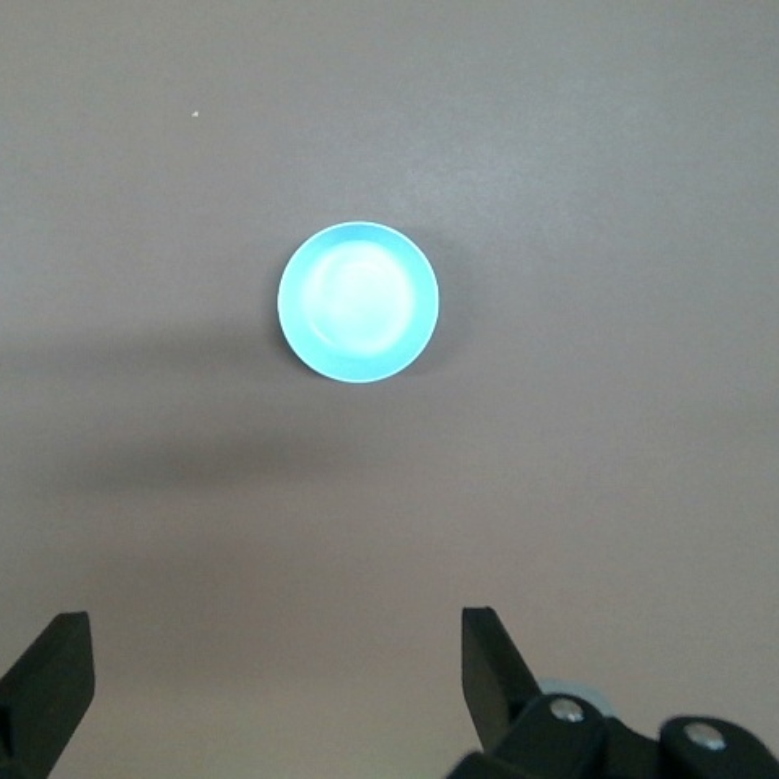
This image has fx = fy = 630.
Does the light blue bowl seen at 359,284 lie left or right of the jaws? Right
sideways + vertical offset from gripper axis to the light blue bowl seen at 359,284 0.046 m to the right and 0.105 m up
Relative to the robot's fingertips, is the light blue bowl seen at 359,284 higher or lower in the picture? Higher
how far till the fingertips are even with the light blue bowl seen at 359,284 Roughly 0.350 m
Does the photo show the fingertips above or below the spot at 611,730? Above
